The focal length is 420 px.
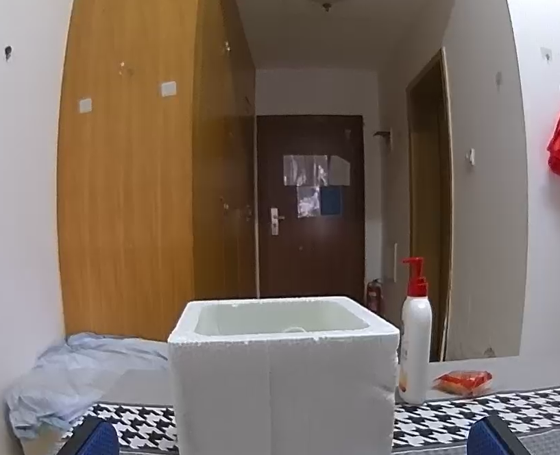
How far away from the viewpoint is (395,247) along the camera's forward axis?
3.535 meters

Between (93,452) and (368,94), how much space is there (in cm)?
433.5

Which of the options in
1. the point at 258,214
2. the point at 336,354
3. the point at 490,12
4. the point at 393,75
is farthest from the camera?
the point at 258,214

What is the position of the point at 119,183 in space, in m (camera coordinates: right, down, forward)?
(-0.623, -0.185, 1.567)

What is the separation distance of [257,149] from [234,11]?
1.699 meters

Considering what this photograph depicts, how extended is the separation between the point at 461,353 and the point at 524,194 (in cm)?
98.1

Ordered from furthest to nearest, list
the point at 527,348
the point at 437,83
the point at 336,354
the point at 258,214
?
the point at 258,214 → the point at 437,83 → the point at 527,348 → the point at 336,354

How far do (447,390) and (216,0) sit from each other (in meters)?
2.070

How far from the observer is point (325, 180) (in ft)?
13.416

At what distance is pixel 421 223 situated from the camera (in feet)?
9.653

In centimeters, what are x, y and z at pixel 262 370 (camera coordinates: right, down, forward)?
(-1.3, 10.4, 29.5)

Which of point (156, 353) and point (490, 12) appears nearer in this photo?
point (156, 353)

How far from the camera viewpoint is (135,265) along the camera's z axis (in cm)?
156.9

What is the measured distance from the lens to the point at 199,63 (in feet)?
5.394

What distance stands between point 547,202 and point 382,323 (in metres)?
1.437

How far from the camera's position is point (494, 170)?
1.696 m

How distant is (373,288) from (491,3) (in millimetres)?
2911

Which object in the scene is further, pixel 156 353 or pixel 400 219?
pixel 400 219

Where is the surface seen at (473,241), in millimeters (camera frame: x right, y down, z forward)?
(953, 46, 1938)

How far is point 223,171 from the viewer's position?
7.463ft

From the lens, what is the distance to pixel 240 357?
29.3cm

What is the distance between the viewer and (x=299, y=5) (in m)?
2.783

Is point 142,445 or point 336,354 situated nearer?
point 336,354
